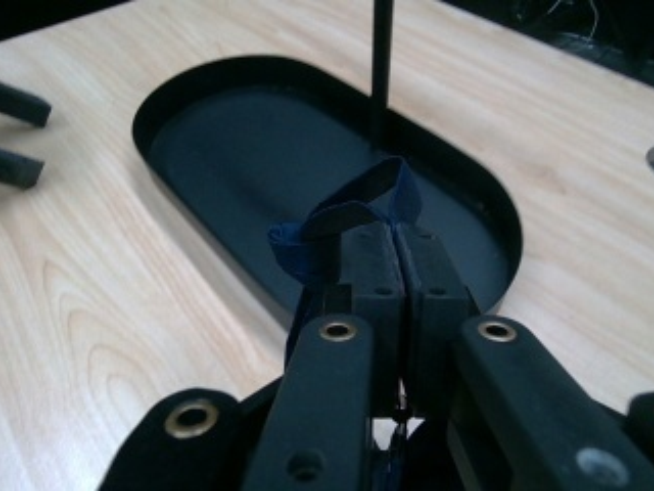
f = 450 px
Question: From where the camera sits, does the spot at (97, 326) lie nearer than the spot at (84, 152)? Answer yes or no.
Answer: yes

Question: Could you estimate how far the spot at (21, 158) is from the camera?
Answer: 12.1 in

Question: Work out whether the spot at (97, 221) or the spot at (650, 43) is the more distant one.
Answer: the spot at (650, 43)

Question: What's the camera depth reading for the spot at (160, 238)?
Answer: 11.4 in

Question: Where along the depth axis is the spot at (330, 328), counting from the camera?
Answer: 2.9 in

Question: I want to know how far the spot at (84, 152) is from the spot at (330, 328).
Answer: 13.5 in

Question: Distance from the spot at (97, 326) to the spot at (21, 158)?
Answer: 5.5 in

